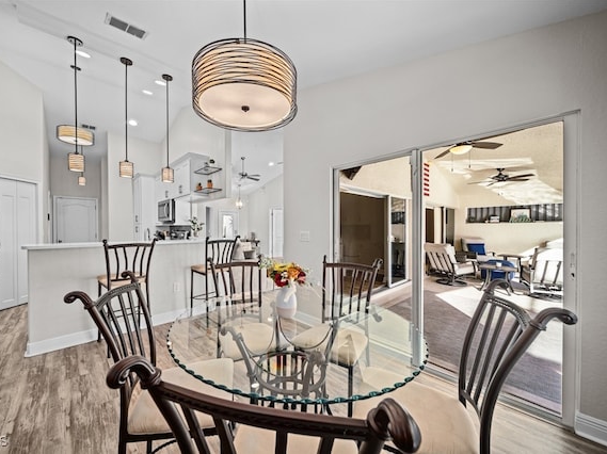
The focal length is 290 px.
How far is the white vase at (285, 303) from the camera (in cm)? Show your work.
Endpoints: (290, 284), (289, 319)
Real size ≈ 22.6 cm
Apparent size = √((290 − 289)² + (319 − 284)²) = 35 px
Depth = focal length × real size ÷ apparent size = 290 × 22.6 ÷ 35 = 187.3 cm
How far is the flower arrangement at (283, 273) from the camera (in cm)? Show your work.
Endpoints: (261, 266), (307, 274)
Real size ≈ 28.9 cm
Apparent size = √((307 − 261)² + (274 − 266)²) = 47 px
Depth = focal length × real size ÷ apparent size = 290 × 28.9 ÷ 47 = 178.3 cm
